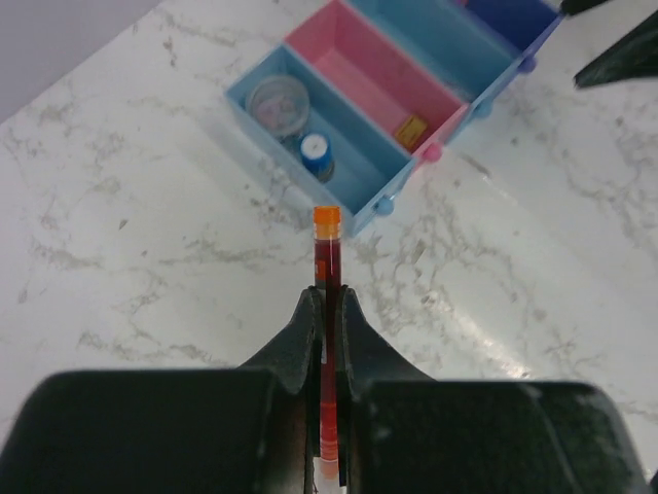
Distance of the spot at 641,260 from the lens? A rough figure will do. Say it as you would aloud. four hundred fifteen millimetres
Tell me the distance between the camera and the spot at 273,131. A rough figure will do. Say it as you would aloud. three hundred seventy-three millimetres
Which of the spot at 324,302 or the spot at 271,31 is the shorter distance from the camera? the spot at 324,302
Need depth of the spot at 179,25 from the camera. A rough figure will do. Say it as you would aloud. four hundred forty-nine millimetres
Measure how far the spot at 271,31 and the spot at 273,131 are from each other. A rough figure will do. Say it as you would aloud. one hundred sixty millimetres
Is the spot at 462,198 farther from the camera than the spot at 143,450, or is it the other way around? the spot at 462,198
